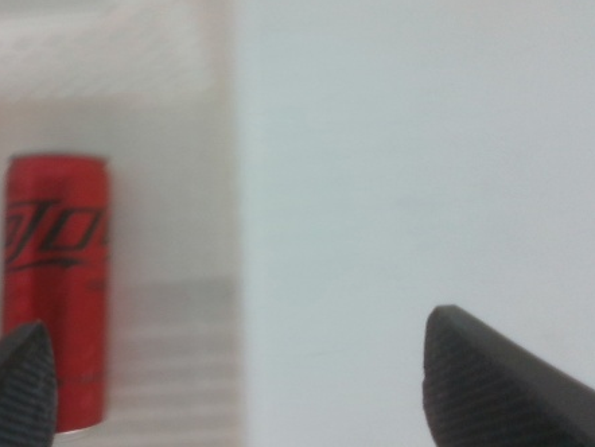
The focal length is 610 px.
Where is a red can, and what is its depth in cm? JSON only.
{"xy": [57, 286], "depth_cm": 30.8}
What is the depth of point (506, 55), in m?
0.364
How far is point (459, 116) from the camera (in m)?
0.363
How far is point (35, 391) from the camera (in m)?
0.107
